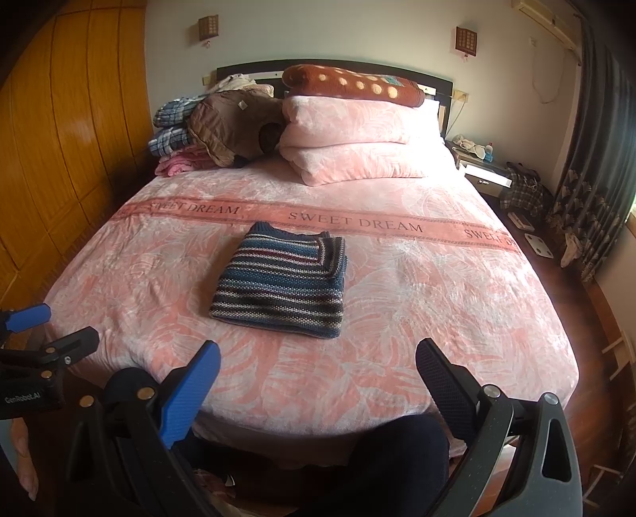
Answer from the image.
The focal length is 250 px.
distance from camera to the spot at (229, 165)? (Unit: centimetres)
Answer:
100.6
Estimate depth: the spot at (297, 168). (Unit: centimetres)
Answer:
93.9
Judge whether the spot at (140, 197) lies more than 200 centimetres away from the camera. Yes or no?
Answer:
no
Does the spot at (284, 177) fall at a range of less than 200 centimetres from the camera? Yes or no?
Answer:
yes
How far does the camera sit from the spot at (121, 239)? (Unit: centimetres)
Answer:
65.3
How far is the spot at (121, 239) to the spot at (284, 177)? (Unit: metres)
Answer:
0.683
